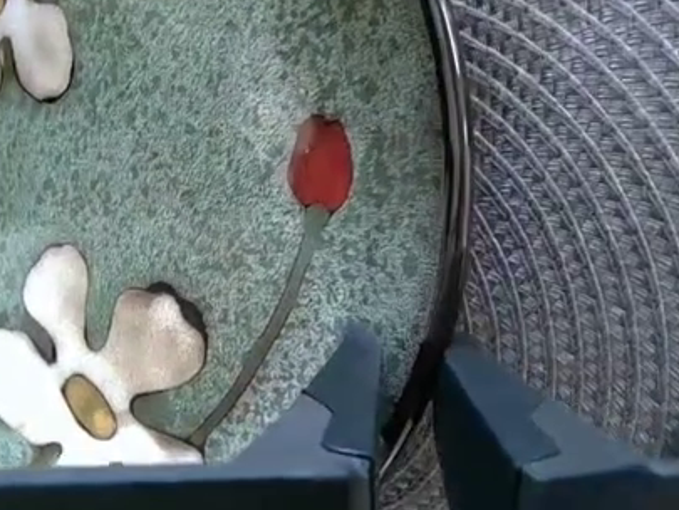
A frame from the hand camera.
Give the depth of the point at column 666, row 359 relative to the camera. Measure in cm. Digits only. 10.2
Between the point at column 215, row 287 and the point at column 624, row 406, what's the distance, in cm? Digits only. 10.1
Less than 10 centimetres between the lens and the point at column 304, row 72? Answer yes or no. no
